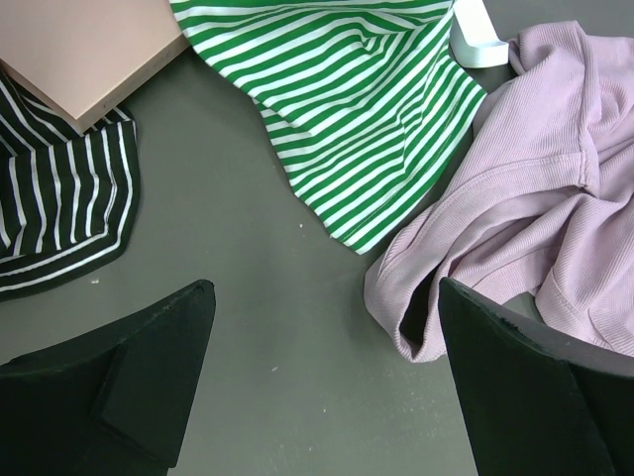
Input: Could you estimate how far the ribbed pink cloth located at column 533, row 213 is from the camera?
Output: 26.9 cm
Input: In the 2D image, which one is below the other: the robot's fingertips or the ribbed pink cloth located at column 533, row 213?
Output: the robot's fingertips
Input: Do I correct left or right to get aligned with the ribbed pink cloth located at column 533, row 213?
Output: right
